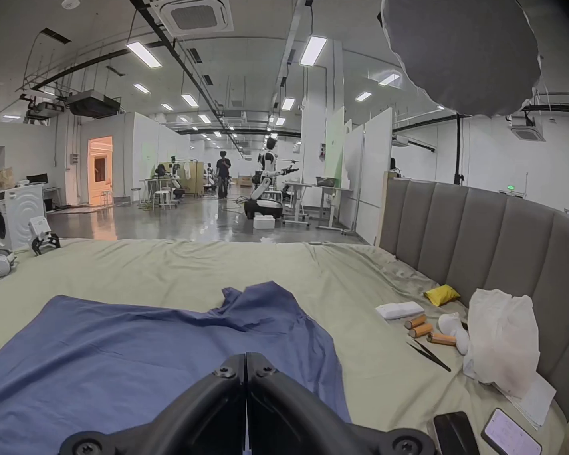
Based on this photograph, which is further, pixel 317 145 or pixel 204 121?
pixel 204 121

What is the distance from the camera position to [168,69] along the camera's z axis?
5.12 metres

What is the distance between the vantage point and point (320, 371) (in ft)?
1.01

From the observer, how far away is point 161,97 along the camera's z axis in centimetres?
609.4

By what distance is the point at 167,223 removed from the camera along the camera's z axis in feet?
11.89

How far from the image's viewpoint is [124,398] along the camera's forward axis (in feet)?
0.64

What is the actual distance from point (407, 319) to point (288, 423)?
558mm

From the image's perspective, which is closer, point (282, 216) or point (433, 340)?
point (433, 340)

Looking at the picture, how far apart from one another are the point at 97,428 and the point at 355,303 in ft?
1.94

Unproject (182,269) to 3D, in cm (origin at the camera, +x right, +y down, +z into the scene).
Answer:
(-32.0, 12.9, 65.5)

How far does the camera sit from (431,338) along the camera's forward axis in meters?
0.40

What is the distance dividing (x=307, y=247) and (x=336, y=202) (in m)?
3.46

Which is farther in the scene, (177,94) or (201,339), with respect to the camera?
(177,94)

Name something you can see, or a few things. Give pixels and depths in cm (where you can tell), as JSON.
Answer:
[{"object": "padded grey headboard", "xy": [488, 231]}, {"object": "shirt", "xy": [123, 356], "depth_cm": 27.3}, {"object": "white bag", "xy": [502, 332]}]

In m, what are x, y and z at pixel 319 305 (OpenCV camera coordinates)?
(0.089, 0.188, 0.536)

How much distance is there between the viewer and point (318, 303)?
0.54 meters

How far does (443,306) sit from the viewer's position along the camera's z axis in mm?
548

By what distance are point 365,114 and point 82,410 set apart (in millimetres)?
8391
